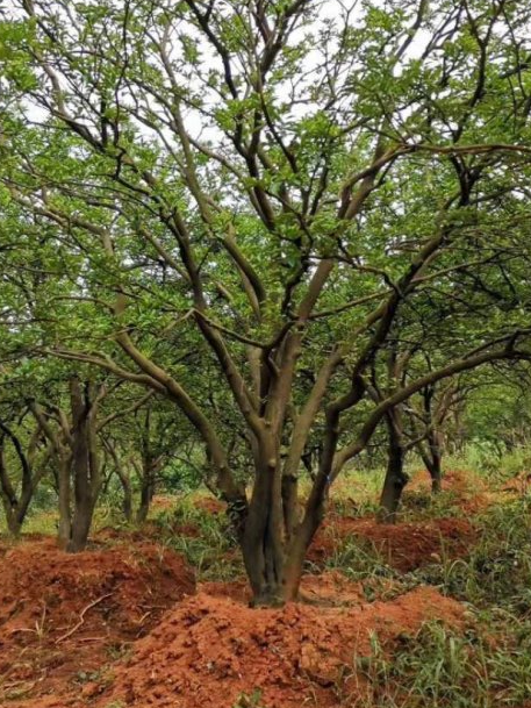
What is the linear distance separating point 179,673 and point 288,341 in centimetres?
264

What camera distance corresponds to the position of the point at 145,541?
10725 millimetres

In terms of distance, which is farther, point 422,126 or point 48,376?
point 48,376

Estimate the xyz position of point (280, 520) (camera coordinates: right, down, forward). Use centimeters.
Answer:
(12, 132, 662)

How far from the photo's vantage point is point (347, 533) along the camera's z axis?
366 inches

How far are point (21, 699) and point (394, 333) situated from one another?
4231mm

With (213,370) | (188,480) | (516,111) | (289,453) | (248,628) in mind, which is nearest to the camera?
(516,111)

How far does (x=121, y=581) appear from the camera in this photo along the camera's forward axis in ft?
26.2

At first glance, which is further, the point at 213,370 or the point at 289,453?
the point at 213,370

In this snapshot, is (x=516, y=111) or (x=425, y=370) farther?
(x=425, y=370)

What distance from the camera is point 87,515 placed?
1017cm

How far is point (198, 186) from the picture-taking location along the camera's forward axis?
674 cm

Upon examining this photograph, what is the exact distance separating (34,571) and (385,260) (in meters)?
5.04

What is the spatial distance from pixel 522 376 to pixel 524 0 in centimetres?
732

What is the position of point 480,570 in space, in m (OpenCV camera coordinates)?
(1.96, 1.94, 7.59)

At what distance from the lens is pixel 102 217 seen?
690 cm

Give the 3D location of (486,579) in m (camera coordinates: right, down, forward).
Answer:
(1.90, 1.91, 7.19)

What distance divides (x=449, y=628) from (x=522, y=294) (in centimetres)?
255

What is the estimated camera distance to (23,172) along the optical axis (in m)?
5.99

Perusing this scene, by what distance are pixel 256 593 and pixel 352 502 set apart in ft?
21.4

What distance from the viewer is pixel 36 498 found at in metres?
28.1

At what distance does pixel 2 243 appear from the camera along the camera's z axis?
241 inches

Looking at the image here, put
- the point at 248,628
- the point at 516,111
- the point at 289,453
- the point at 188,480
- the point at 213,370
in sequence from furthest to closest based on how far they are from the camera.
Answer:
the point at 188,480, the point at 213,370, the point at 289,453, the point at 248,628, the point at 516,111
